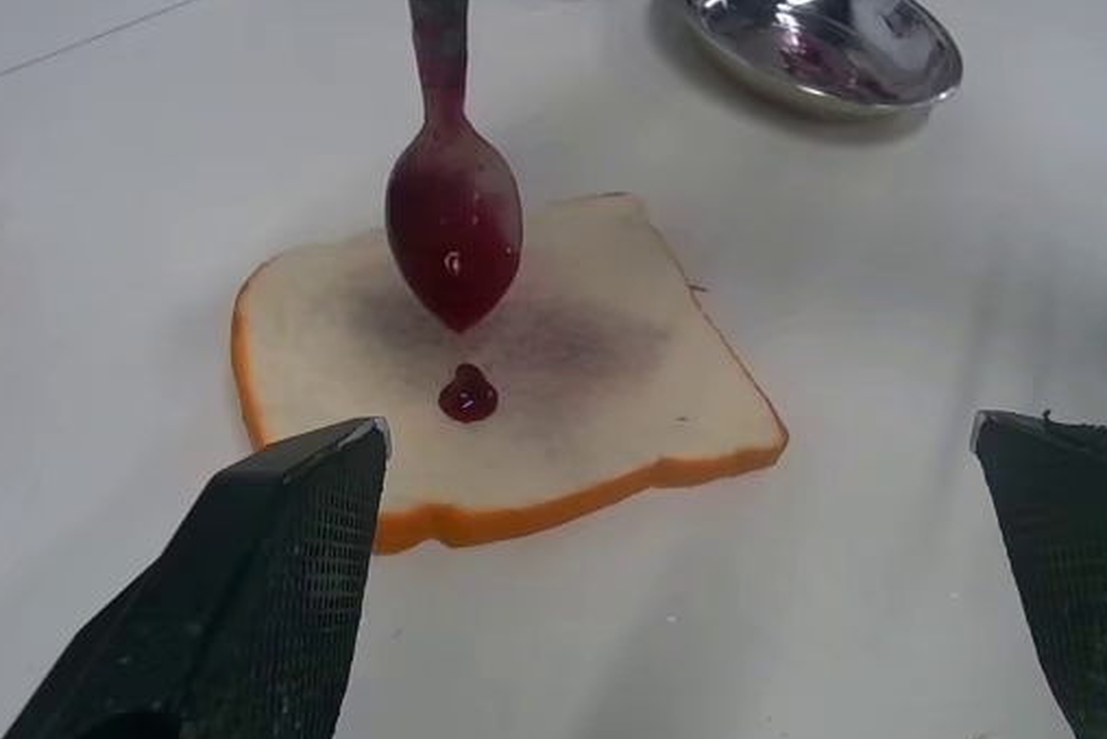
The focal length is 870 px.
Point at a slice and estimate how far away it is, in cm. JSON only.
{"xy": [626, 395], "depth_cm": 23.6}
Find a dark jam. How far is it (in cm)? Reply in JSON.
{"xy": [471, 397], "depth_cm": 21.8}
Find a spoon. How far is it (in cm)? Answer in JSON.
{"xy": [452, 188], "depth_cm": 17.1}
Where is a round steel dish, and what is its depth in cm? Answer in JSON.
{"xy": [835, 46], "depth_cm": 42.0}
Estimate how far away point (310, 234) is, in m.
0.259
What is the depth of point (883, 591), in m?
0.227
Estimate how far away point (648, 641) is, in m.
0.203
